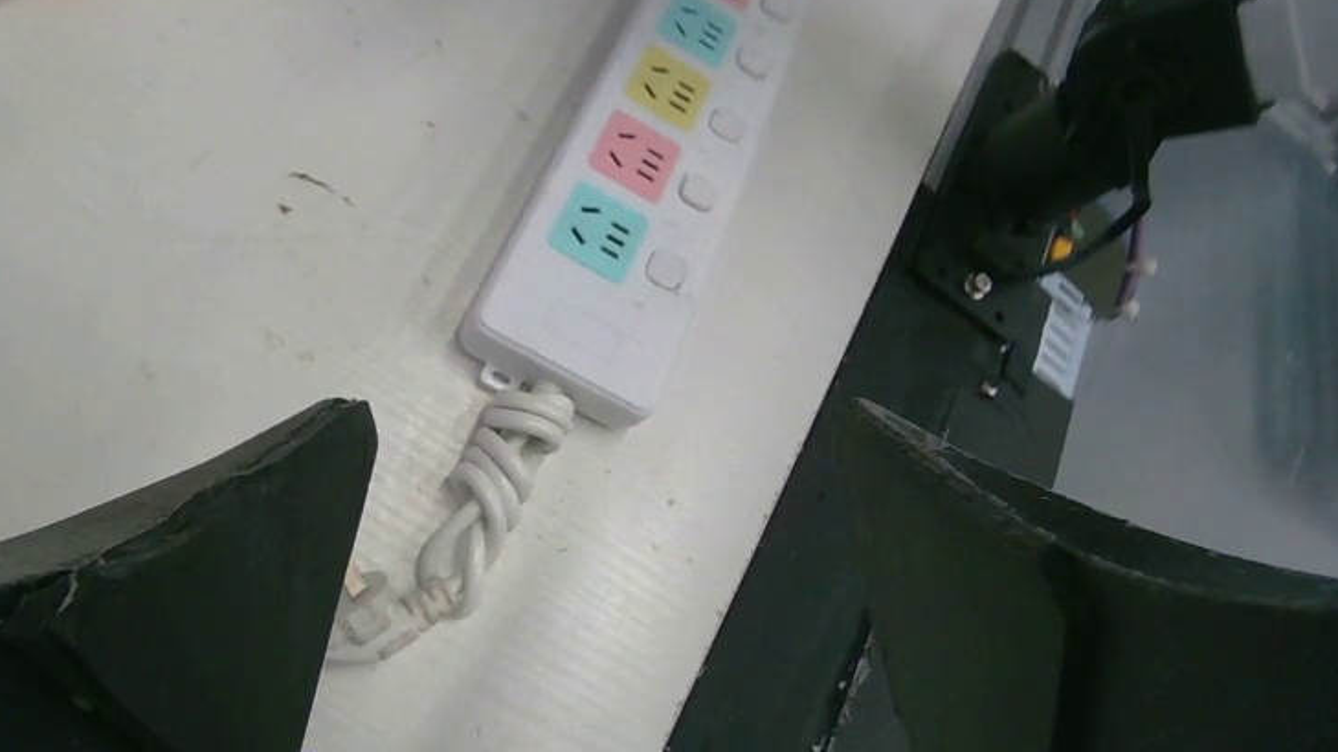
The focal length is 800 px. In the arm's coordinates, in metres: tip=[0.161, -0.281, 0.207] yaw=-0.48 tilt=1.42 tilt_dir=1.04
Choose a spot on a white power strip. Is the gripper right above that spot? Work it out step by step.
White power strip: at (582, 310)
Going straight down, the gripper lands at: (459, 590)
Gap right in the image ≈ 0.033 m
Gap up in the image ≈ 0.102 m
Image right, in the arm's axes = (cos(yaw), sin(yaw)) = (cos(-0.48), sin(-0.48)) = (0.887, -0.462)
Image up, in the arm's axes = (-sin(yaw), cos(yaw)) = (0.462, 0.887)
Move = gap right × image right + gap up × image up = 0.033 × (0.887, -0.462) + 0.102 × (0.462, 0.887) = (0.076, 0.075) m
New position = tip + move = (0.161, -0.281) + (0.076, 0.075) = (0.237, -0.206) m
Length of the move = √(0.076² + 0.075²) = 0.107 m
Lined up (within 0.02 m)? 0.107 ≥ 0.02, so no
